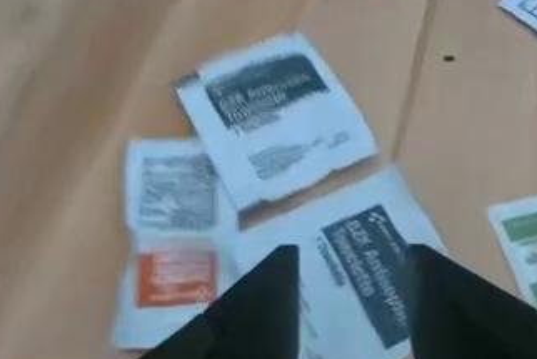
<question>Is the orange label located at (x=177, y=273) over 1 centimeter wide?</question>
<answer>yes</answer>
<question>To sit in the horizontal centre of the image, should the orange label move right or left?</question>
<answer>right</answer>
